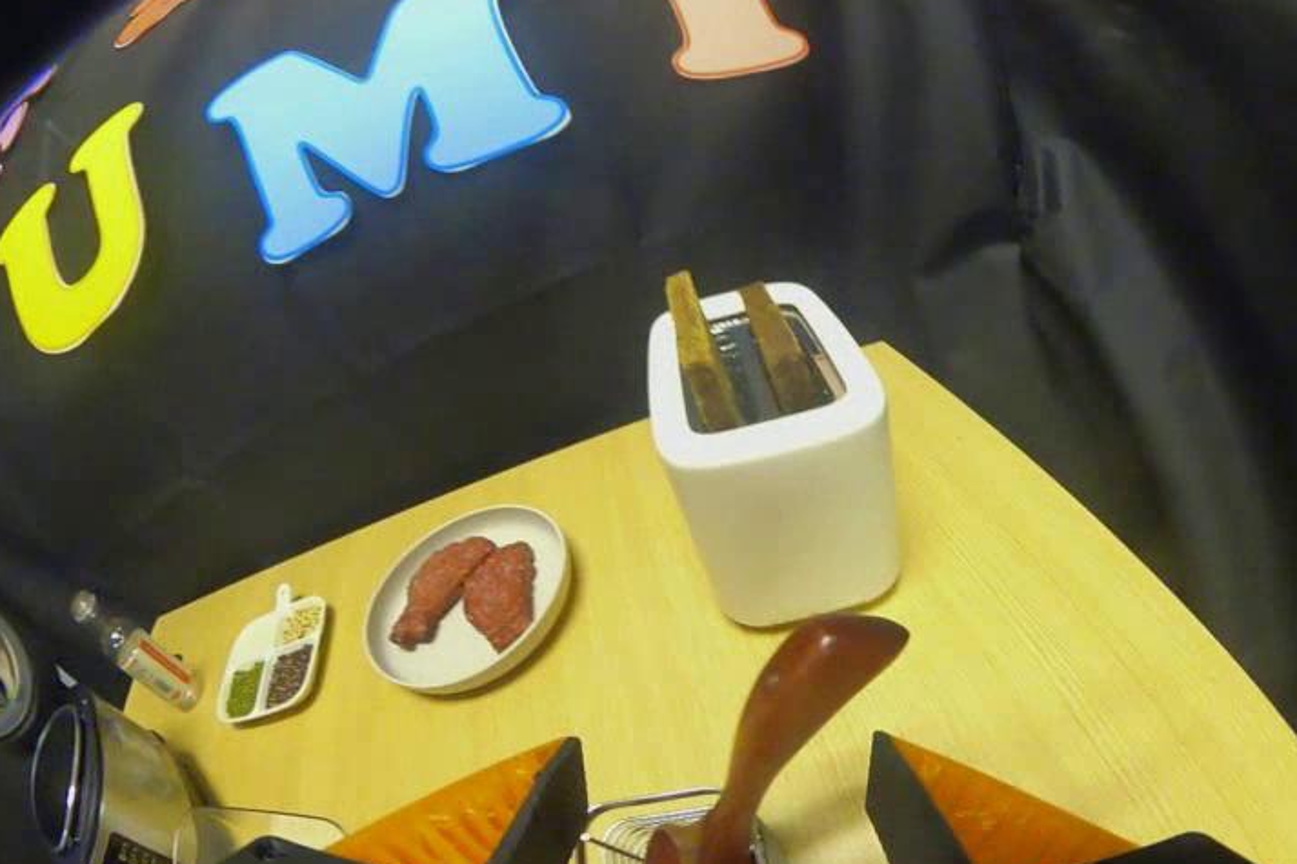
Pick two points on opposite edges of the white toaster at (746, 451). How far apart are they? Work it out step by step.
Physical size: about 11.2 cm
Opposite edges: (660, 459), (890, 440)
Size in the image = sqrt((890 - 660)^2 + (459 - 440)^2) = 231 px
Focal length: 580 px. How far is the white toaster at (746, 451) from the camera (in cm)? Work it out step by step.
Distance = focal length * physical size / size in the image = 580 * 11.2 / 231 = 28.1 cm
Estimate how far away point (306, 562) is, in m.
0.55
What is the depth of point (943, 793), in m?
0.11
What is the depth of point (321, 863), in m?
0.06
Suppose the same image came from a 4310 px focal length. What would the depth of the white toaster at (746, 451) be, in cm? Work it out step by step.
Distance = focal length * physical size / size in the image = 4310 * 11.2 / 231 = 209.0 cm
